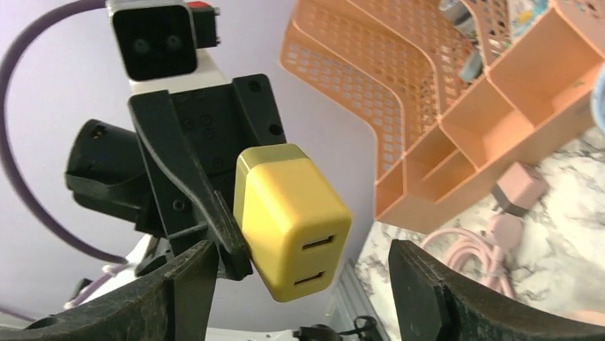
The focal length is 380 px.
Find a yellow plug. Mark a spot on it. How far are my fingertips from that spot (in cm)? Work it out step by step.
Where the fingertips would meet: pixel (304, 247), depth: about 14.9 cm
Yellow plug: pixel (292, 214), depth: about 11.9 cm
Forward = object depth - fingertip depth = 11.9 - 14.9 = -3.0 cm
Right of the fingertips: about -0.2 cm
Down from the fingertips: about -1.4 cm
Distance = sqrt(forward^2 + right^2 + down^2) = sqrt((-3.0)^2 + (-0.2)^2 + (-1.4)^2) = 3.3 cm
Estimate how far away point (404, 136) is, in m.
0.540
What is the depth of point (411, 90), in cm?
60.3
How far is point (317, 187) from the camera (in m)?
0.130
